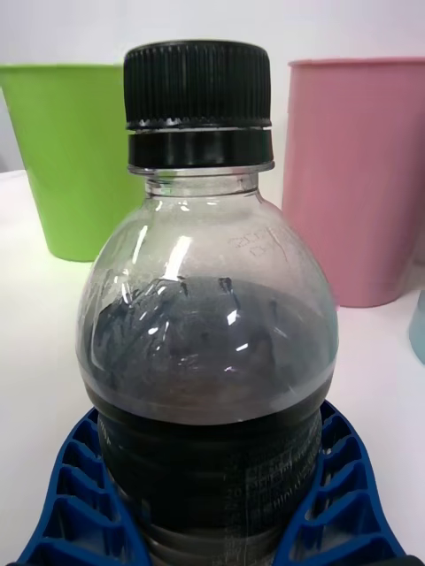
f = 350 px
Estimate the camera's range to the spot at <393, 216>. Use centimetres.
around 31 centimeters

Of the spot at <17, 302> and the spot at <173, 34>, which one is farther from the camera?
the spot at <173, 34>

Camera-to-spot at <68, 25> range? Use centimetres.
around 72 centimeters

